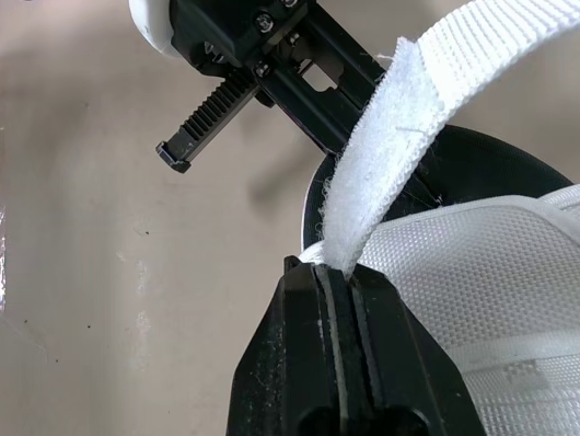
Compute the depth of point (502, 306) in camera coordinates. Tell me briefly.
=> About 10.8 cm.
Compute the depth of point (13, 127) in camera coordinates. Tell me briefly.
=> About 25.7 cm.
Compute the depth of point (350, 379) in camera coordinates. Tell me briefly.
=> About 6.0 cm.
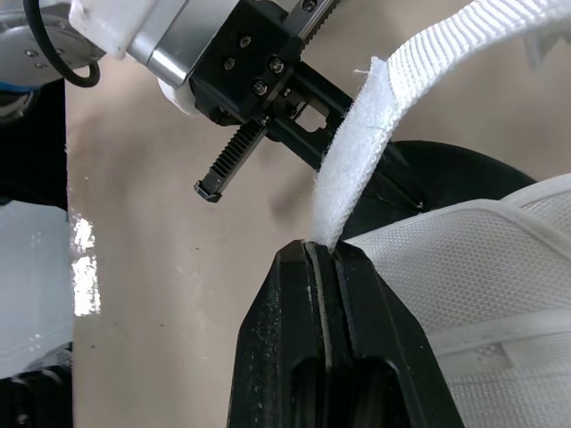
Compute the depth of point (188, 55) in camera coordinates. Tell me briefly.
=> About 12.3 cm.
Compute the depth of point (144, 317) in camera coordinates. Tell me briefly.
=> About 21.9 cm.
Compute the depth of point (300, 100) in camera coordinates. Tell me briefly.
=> About 15.7 cm.
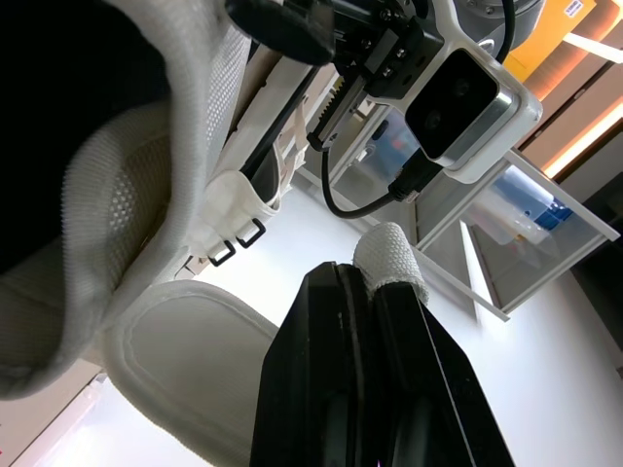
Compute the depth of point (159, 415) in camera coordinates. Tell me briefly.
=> About 8.7 cm.
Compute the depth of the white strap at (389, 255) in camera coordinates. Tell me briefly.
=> About 8.8 cm.
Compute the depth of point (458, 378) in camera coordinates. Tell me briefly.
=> About 6.3 cm.
